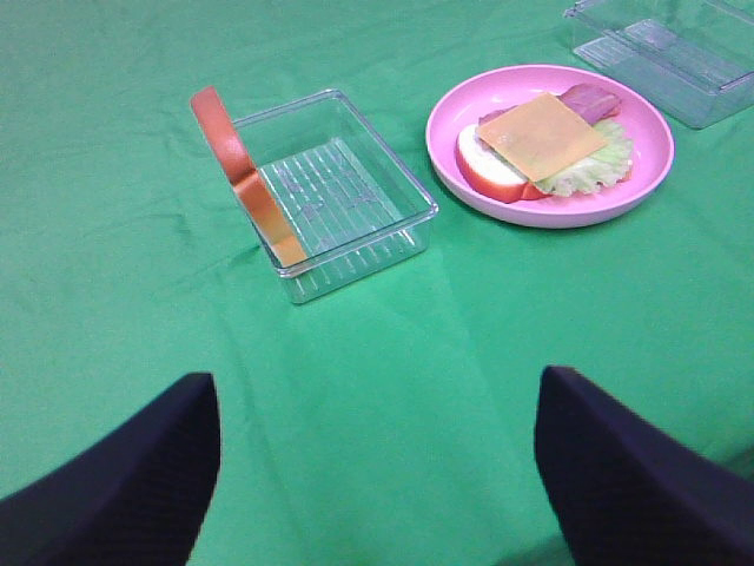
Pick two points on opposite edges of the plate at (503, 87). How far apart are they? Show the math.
True size: about 20.6 cm
Edges: (428, 146), (673, 146)
Apparent size = 673 - 428 = 245 px
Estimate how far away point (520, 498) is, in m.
0.344
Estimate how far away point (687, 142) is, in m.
0.543
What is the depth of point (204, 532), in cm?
34.1
